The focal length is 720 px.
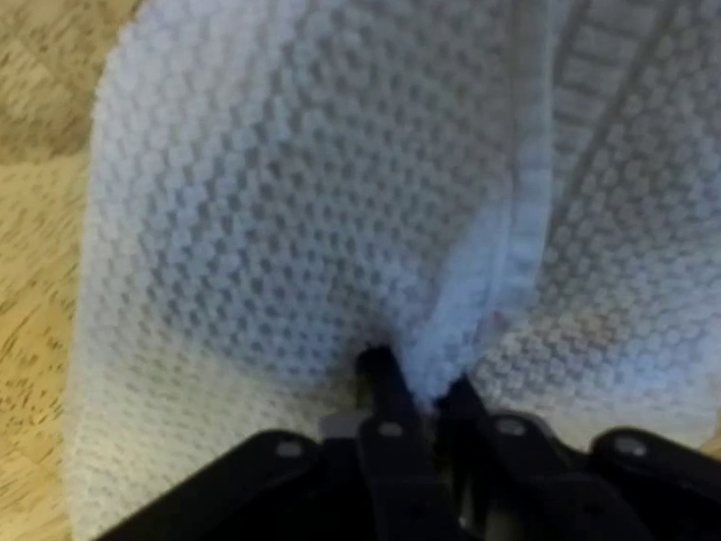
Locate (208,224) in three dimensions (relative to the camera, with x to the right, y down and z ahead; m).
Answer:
(-0.028, -0.009, 0.132)

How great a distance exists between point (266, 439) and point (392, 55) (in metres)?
0.07

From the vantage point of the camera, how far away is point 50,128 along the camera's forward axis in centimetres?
14.5

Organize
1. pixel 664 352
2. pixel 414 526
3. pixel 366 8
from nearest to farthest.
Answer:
pixel 414 526, pixel 366 8, pixel 664 352

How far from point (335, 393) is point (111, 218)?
0.06 metres

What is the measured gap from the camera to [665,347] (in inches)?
6.80

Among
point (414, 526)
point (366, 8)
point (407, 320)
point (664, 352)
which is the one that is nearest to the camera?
point (414, 526)

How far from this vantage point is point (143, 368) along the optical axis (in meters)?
0.15

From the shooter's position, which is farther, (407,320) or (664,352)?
(664,352)

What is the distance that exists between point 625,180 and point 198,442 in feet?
0.34

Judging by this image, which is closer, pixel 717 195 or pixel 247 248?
pixel 247 248

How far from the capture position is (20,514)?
7.66 inches

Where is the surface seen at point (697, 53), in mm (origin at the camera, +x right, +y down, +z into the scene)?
(62, -40, 144)

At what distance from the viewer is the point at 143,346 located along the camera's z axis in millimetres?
145

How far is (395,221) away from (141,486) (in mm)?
88

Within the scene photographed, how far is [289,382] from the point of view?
0.15 metres

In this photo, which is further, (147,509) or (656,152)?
(656,152)

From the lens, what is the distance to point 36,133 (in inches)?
5.71

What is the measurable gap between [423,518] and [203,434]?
0.07 m

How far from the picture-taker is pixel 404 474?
106 millimetres

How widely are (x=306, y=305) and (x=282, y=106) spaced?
0.04 metres

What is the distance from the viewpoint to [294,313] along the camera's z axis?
0.468ft

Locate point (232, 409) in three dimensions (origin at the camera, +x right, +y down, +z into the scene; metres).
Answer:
(-0.028, 0.030, 0.152)
